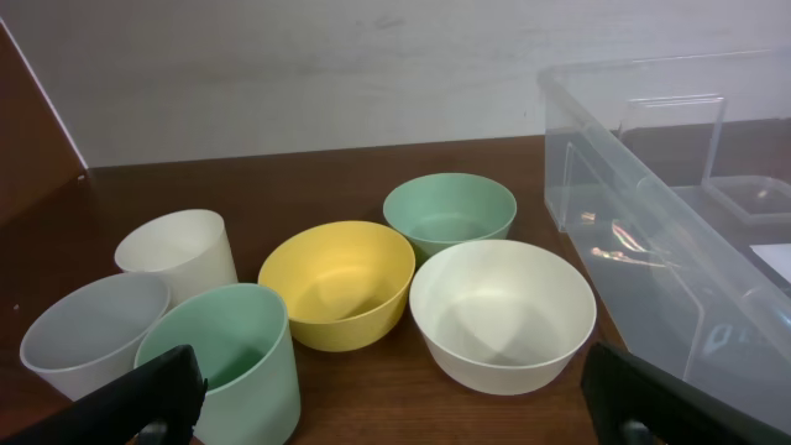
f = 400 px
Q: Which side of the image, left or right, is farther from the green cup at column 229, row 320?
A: right
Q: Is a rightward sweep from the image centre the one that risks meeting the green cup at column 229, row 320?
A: no
